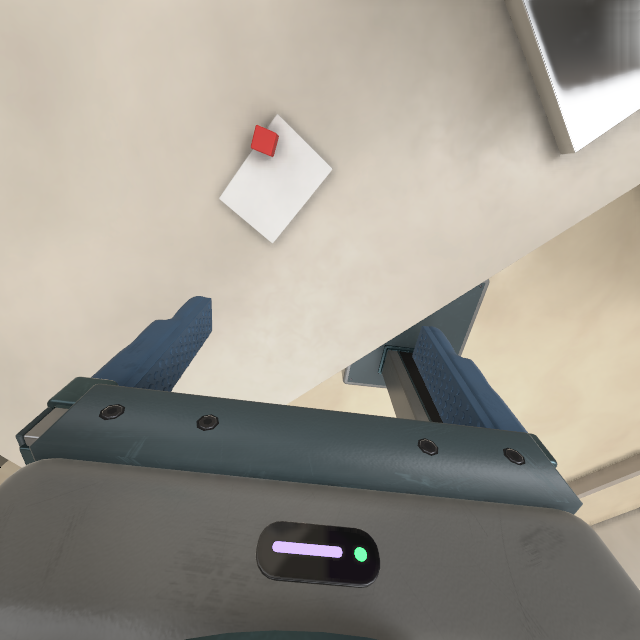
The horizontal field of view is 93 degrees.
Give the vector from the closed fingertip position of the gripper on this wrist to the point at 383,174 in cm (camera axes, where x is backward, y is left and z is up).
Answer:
(-27.7, -9.4, 21.5)

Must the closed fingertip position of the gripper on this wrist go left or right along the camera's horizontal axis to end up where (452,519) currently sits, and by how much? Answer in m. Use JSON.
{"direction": "right", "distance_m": 0.026}

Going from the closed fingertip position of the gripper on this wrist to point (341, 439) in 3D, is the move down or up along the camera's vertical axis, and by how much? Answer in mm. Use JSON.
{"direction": "down", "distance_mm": 23}

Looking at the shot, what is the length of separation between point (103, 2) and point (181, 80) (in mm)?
107

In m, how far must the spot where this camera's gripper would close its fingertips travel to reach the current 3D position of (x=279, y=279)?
0.356

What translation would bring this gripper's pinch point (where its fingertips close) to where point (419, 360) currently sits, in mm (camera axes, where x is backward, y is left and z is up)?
(5, -54, -17)

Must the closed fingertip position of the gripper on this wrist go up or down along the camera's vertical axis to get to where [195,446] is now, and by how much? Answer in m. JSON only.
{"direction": "down", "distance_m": 0.021}

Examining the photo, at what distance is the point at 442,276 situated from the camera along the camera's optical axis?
50.7cm

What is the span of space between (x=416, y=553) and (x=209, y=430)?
0.045m

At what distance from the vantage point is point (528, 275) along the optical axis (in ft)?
4.326

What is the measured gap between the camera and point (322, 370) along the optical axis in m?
0.585

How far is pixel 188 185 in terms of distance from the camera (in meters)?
0.444

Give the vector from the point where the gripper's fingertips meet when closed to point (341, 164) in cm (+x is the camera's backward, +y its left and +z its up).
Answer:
(-27.1, -3.3, 22.6)

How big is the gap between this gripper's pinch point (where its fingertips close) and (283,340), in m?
0.399

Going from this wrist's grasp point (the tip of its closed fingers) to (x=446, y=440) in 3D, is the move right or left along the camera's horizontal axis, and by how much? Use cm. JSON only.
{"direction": "right", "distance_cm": 3.2}

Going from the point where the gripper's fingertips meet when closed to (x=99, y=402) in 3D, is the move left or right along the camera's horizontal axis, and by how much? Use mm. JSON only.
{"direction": "left", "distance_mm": 48}

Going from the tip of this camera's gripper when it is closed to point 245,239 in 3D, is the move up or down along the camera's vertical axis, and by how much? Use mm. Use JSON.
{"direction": "up", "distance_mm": 131}

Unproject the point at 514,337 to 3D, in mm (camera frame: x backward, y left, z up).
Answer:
(-1449, -926, -83)

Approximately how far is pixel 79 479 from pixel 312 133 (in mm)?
464

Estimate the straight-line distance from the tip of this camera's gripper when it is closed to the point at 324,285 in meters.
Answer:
0.353
